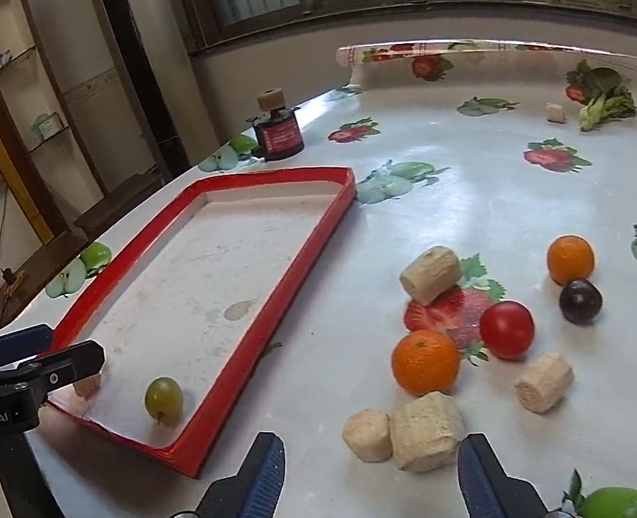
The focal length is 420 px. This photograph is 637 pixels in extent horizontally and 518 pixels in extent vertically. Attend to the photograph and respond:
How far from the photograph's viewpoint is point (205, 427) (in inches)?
8.13

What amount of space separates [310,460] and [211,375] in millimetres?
98

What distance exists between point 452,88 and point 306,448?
0.632m

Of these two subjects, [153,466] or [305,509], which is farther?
[153,466]

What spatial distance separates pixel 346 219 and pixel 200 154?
6.311ft

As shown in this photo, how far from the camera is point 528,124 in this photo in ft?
1.542

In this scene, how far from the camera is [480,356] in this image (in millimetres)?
220

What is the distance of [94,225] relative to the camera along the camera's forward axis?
1467 mm

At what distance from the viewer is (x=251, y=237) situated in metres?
0.388

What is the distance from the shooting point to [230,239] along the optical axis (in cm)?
39.6

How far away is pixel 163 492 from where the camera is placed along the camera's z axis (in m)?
0.201

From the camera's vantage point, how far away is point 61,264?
162.6cm

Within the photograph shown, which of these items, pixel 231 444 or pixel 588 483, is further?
pixel 231 444

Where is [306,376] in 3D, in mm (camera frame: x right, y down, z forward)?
(-8, 70, 243)

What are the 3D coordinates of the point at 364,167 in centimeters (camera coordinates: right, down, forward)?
(4.9, -10.3, 45.3)

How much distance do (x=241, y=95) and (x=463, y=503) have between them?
2184 millimetres

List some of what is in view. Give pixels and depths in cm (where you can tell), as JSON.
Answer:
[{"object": "dark plum", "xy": [580, 300], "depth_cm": 20.9}, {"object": "green grape", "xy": [164, 400], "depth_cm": 23.0}, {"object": "red-rimmed tray", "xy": [260, 346], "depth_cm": 25.6}, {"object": "beige cork-like block", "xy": [89, 387]}]

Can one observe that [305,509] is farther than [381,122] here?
No
